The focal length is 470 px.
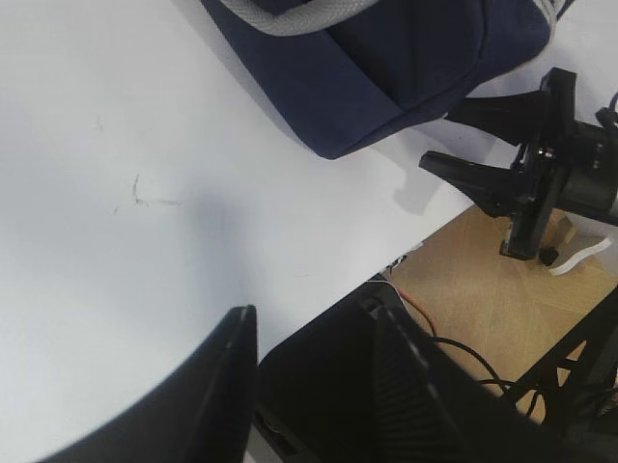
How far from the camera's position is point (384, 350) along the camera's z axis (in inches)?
4.21

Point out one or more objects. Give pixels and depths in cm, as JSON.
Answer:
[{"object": "wooden floor", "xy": [492, 299], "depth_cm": 128.0}]

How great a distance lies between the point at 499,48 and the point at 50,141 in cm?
27.6

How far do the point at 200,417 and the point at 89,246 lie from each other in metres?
0.29

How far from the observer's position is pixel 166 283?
0.34 meters

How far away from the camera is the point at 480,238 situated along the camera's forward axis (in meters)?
1.26

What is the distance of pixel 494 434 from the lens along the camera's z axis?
0.221 feet

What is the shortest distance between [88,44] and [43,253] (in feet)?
0.47

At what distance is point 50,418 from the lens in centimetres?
32.0

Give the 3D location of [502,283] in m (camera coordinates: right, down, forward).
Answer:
(0.523, 0.182, 1.290)

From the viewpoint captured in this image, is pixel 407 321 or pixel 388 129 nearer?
pixel 407 321

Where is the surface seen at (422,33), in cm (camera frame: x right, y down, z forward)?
(4.8, -7.7, 20.2)

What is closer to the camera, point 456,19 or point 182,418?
point 182,418

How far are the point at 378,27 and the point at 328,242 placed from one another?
0.19m

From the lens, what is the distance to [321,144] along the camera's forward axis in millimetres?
342

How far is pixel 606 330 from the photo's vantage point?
1.575 feet

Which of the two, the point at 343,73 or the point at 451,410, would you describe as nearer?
the point at 451,410

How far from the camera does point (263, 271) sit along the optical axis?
0.36m
